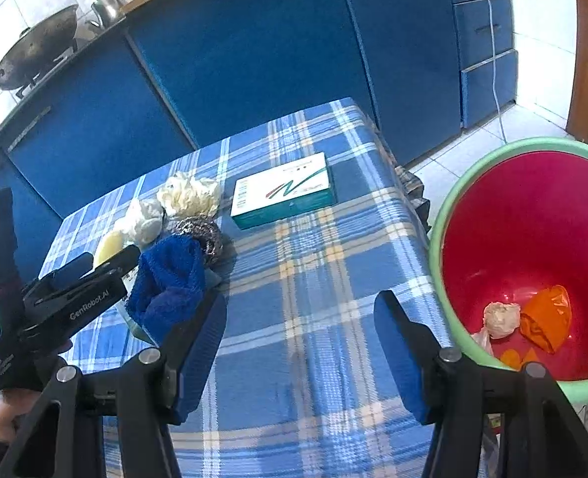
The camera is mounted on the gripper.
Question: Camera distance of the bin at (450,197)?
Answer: About 10.0 inches

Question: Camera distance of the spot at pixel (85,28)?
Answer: About 25.7 inches

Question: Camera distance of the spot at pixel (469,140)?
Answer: About 38.3 inches

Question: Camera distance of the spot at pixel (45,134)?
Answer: About 18.0 inches

